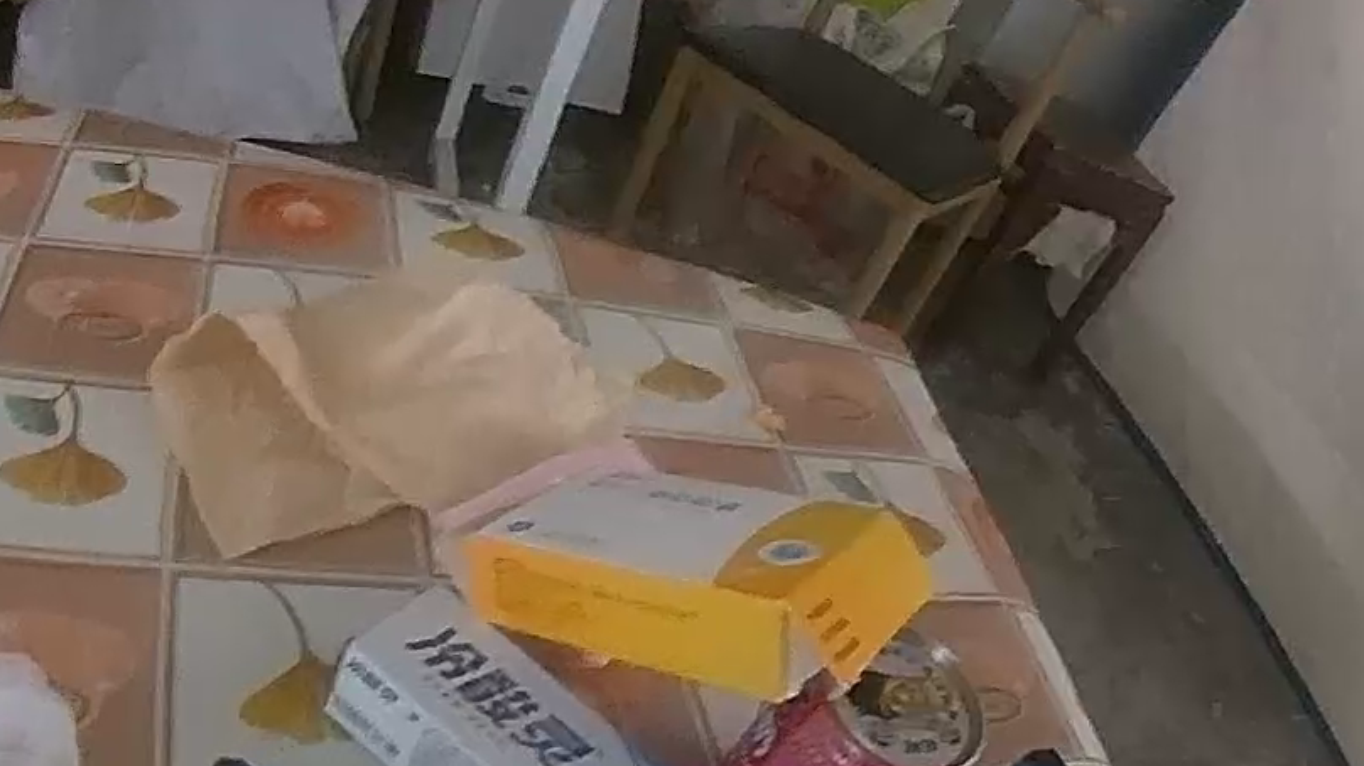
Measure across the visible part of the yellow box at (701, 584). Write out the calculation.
Physical span ≈ 14.1 cm
Opposite edges: (467, 549), (911, 616)
Span in pixels = √((911 - 467)² + (616 - 549)²) = 449 px
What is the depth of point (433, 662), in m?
0.32
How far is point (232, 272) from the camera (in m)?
0.48
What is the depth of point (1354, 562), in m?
1.45
